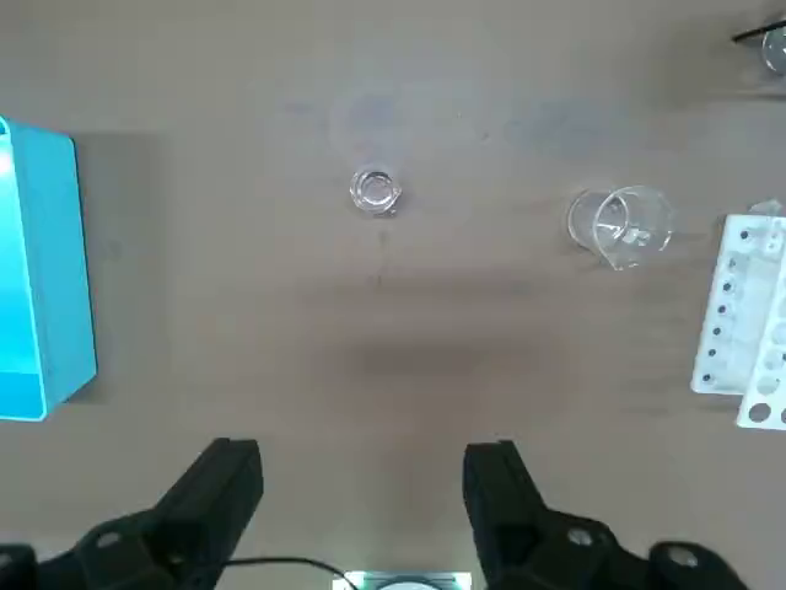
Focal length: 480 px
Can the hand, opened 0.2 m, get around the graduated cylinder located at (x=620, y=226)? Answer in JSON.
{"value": true}
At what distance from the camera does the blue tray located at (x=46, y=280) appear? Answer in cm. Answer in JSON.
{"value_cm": 52.4}
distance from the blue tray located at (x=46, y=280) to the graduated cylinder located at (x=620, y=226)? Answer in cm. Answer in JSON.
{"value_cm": 65.5}
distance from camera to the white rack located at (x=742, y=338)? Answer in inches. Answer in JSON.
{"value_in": 21.7}
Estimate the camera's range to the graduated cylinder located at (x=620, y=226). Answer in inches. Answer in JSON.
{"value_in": 21.7}
